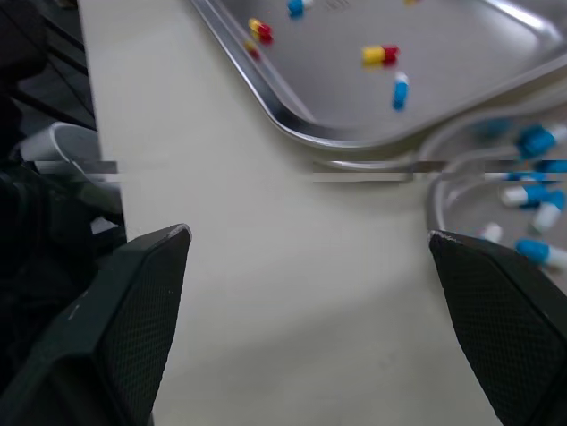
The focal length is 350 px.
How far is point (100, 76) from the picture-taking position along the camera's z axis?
0.27 metres

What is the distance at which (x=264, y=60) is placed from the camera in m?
0.24

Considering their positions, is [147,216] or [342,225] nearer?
[342,225]

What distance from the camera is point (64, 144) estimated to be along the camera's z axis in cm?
41.4

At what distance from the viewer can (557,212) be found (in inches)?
5.88

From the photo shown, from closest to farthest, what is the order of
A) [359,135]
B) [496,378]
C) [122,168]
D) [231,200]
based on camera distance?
1. [496,378]
2. [359,135]
3. [231,200]
4. [122,168]

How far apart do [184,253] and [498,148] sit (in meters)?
0.14

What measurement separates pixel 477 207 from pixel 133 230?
0.17 m

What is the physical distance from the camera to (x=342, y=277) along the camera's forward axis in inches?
5.85

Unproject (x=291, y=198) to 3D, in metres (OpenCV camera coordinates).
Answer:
(0.004, -0.007, 0.178)

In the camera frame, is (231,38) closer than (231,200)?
No

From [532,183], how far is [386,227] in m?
0.07

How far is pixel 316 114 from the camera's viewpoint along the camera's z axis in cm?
20.8

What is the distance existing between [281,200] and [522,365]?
0.13 meters

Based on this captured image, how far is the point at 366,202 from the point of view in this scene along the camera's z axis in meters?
0.17

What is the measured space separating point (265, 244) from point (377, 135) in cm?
7.2

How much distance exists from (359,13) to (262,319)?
0.24 metres

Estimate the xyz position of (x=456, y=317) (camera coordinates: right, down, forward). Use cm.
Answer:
(4.4, 2.7, 8.8)

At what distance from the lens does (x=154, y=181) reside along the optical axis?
0.20 meters

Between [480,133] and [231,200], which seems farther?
[231,200]

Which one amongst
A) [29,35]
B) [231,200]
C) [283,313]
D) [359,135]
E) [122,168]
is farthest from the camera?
[29,35]

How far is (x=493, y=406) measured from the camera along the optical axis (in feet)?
0.24

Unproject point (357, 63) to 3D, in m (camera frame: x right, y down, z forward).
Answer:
(0.049, -0.099, 0.230)
